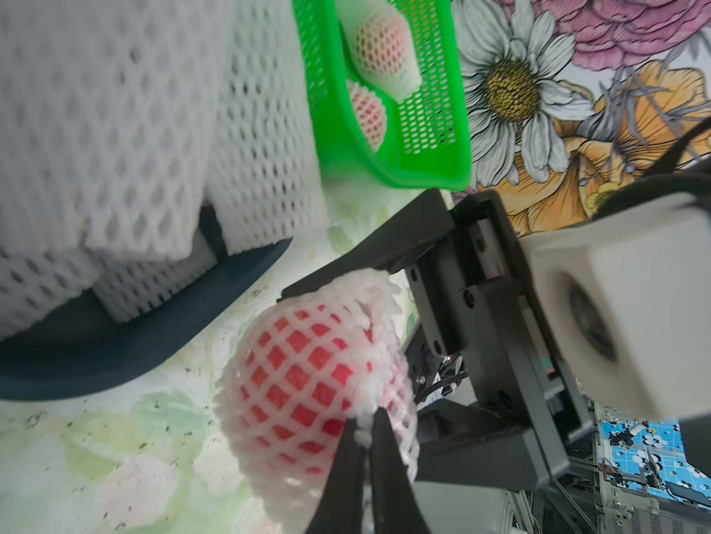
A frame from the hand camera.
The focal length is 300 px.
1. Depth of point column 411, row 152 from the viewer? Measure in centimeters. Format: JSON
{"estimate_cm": 41.5}
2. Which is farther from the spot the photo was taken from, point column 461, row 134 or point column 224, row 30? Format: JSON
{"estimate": "point column 461, row 134"}
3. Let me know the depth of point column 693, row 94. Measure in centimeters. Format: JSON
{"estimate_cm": 40.6}
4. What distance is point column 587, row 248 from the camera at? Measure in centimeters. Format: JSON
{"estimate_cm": 5.7}
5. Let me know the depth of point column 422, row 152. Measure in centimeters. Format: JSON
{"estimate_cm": 40.8}
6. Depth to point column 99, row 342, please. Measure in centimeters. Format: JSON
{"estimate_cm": 14.9}
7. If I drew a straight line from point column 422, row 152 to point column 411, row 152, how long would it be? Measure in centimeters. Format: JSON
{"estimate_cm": 1.6}
